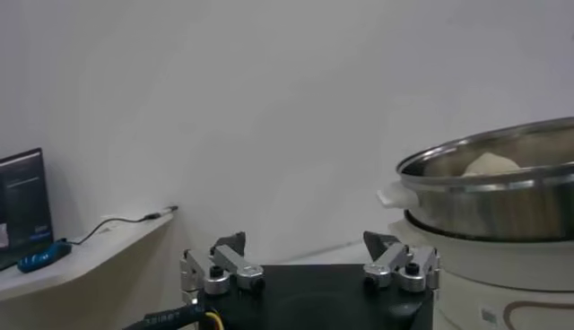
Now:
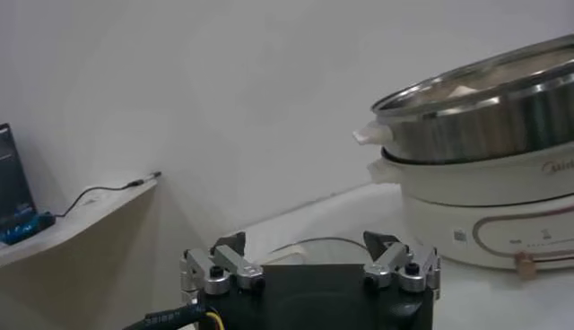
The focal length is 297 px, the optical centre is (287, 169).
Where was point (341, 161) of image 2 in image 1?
[358, 210]
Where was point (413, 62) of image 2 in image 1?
[436, 118]
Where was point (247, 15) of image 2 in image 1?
[277, 64]
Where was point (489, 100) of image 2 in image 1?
[522, 183]
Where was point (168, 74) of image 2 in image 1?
[195, 113]
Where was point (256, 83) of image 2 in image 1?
[279, 128]
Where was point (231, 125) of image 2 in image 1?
[252, 166]
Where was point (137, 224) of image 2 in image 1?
[148, 256]
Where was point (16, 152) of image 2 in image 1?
[43, 176]
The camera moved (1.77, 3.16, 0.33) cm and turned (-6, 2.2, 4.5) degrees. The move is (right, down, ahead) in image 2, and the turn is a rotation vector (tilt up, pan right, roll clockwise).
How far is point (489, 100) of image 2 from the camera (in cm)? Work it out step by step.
Same point in image 1: (522, 183)
Lens distortion: small
With the camera's turn undone = (522, 183) rotated by (6, -2.2, -4.5) degrees = (504, 134)
Parallax in y = 134 − 100 = 34 px
Pixels from centre = 134 − 169 = -35 px
Depth = (focal length × move down − pixels from centre × move ahead) / parallax = (297 × 3.16 − (-35) × 0.33) / 34 = (938.52 − (-11.55)) / 34 = 950.07 / 34 = 27.9 cm
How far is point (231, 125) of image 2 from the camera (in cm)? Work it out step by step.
Same point in image 1: (252, 166)
Lens distortion: small
With the camera's turn undone = (252, 166) rotated by (6, -2.2, -4.5) degrees = (239, 138)
Parallax in y = 138 − 125 = 13 px
Pixels from centre = 138 − 169 = -31 px
Depth = (focal length × move down − pixels from centre × move ahead) / parallax = (297 × 3.16 − (-31) × 0.33) / 13 = (938.52 − (-10.23)) / 13 = 948.75 / 13 = 73.0 cm
